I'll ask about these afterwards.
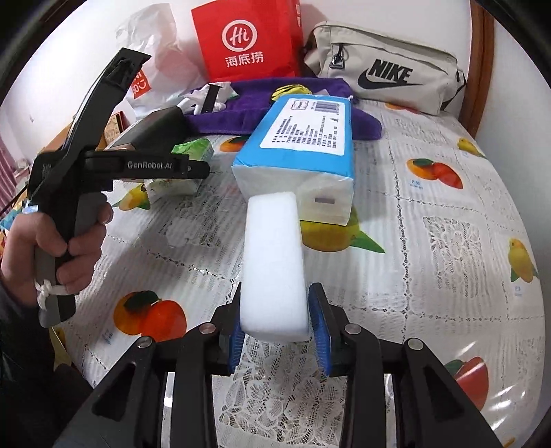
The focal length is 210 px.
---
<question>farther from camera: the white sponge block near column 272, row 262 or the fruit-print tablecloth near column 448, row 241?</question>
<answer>fruit-print tablecloth</answer>
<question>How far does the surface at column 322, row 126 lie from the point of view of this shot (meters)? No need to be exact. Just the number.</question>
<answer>0.17</answer>
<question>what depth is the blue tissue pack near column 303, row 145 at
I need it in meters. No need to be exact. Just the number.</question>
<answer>0.15</answer>
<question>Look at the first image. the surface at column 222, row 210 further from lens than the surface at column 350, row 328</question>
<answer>Yes</answer>
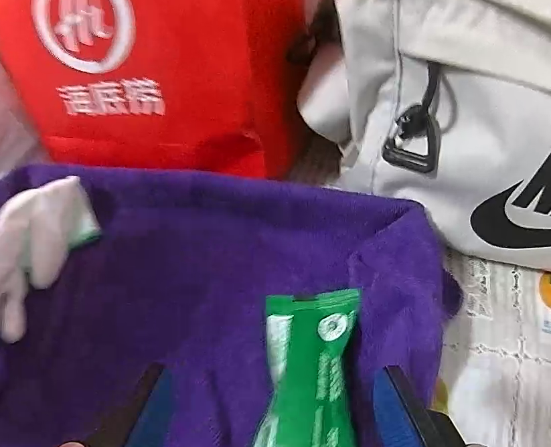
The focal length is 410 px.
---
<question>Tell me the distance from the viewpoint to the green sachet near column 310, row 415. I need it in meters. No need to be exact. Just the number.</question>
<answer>0.18</answer>
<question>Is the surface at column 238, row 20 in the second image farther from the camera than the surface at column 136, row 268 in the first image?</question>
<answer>Yes</answer>
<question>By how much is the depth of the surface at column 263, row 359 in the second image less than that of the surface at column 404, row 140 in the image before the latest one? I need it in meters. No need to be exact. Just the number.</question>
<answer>0.04</answer>
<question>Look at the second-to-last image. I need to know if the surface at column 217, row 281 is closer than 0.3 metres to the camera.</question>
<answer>Yes</answer>
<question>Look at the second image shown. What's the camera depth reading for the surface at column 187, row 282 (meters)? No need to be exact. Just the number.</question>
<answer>0.26</answer>
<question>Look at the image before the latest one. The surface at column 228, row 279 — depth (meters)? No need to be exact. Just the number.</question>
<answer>0.15</answer>
